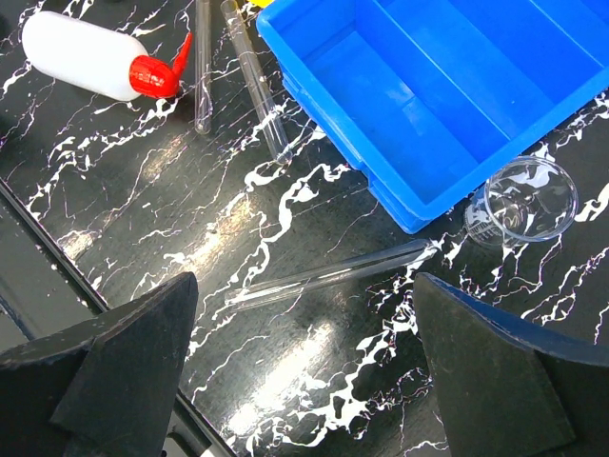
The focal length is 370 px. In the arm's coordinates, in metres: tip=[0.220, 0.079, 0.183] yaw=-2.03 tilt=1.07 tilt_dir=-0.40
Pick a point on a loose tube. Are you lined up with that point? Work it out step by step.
Loose tube: at (328, 275)
Going straight down, the gripper lands at: (330, 294)
Gap right in the image ~ -0.001 m
Gap up in the image ~ 0.016 m
Image right, in the arm's axes = (cos(yaw), sin(yaw)) = (cos(-2.03), sin(-2.03)) = (-0.443, -0.896)
Image up, in the arm's axes = (-sin(yaw), cos(yaw)) = (0.896, -0.443)
Move = gap right * image right + gap up * image up = -0.001 * (-0.443, -0.896) + 0.016 * (0.896, -0.443) = (0.015, -0.006) m
Goal = tip + move = (0.220, 0.079) + (0.015, -0.006) = (0.235, 0.073) m
Length of the move = sqrt(0.015**2 + (-0.006)**2) = 0.016 m
Lined up (within 0.02 m)? 0.016 < 0.02, so yes
